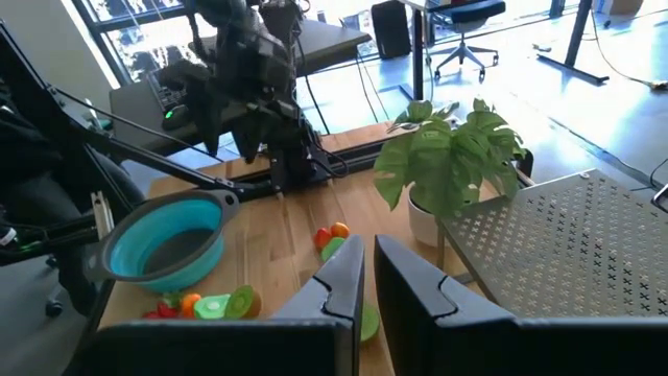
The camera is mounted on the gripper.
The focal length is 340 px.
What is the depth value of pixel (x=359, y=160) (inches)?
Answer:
approximately 29.1 inches
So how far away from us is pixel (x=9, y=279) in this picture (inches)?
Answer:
approximately 73.9 inches
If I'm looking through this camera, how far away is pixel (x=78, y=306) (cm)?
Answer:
approximately 155.5 centimeters
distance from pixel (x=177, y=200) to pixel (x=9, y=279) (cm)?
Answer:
approximately 206.1 centimeters
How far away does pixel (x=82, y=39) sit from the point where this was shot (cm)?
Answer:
approximately 287.1 centimeters
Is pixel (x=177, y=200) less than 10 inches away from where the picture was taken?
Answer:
no
